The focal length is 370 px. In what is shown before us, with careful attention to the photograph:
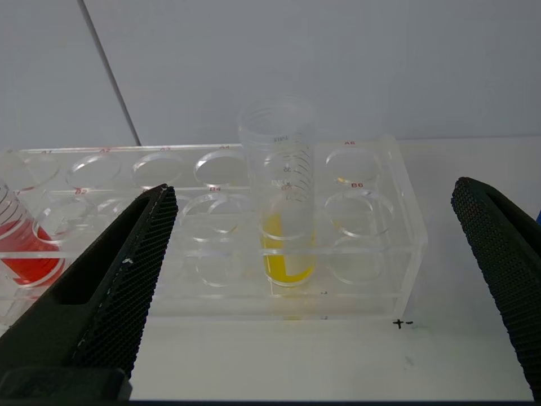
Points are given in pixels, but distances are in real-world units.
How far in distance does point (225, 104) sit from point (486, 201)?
9.72 inches

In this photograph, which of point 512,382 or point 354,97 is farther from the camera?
point 354,97

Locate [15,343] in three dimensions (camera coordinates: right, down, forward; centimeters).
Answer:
(-4.7, 2.6, 6.9)

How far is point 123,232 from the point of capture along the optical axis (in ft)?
0.331

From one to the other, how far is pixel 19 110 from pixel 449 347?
1.234 feet

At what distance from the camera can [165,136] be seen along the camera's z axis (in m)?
0.339

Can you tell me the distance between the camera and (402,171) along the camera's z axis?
7.38 inches

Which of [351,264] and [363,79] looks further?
[363,79]

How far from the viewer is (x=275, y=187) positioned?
0.173m

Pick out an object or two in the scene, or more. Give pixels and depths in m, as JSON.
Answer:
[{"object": "yellow test tube", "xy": [283, 226], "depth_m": 0.173}]

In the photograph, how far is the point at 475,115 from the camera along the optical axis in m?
0.311

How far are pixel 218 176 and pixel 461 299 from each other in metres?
0.162

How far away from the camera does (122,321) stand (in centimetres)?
8.6

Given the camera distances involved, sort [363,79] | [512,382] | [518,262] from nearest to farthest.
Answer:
1. [518,262]
2. [512,382]
3. [363,79]

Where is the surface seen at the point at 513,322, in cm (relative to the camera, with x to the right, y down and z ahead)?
(6.1, 3.0, 8.8)

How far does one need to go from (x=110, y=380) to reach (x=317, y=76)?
273 mm

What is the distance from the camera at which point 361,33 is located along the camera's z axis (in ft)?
0.878

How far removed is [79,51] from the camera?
11.26 inches
